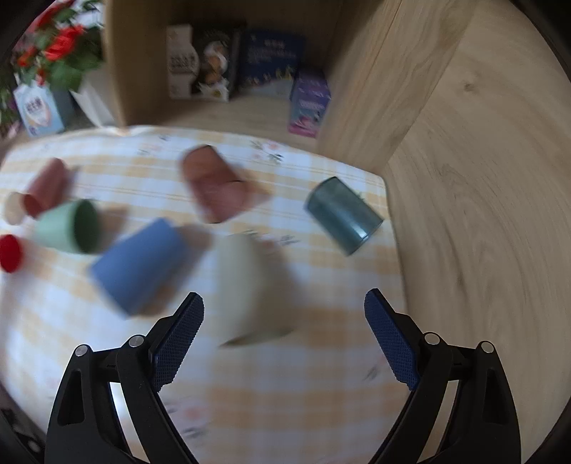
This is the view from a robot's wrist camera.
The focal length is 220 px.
**Question:** If the blue cup at 142,264 and the teal cup at 342,214 swapped places, would the blue cup at 142,264 look bigger to the camera afterward?
(a) no (b) yes
**Answer:** (a) no

**Question:** To move the teal cup at 342,214 onto the spot of the beige cup at 246,285 by the shortest path, which way does it go in the image, right or left?
(a) left (b) right
**Answer:** (a) left

**Question:** Suppose the frame gets spun around a half turn. Would the blue cup at 142,264 then be to the left or right of the beige cup at 246,285?
(a) right (b) left
**Answer:** (a) right

**Question:** In a y-up frame laid over the photo, is the y component of the offset vector from the beige cup at 246,285 toward the brown cup at 214,185 positive or negative?
(a) positive (b) negative
**Answer:** (a) positive

**Question:** A robot ignoring depth compares the image sizes of the blue cup at 142,264 and the teal cup at 342,214. Would it overestimate or underestimate the true size of the teal cup at 342,214 relative to the blue cup at 142,264?
(a) overestimate (b) underestimate
**Answer:** (b) underestimate

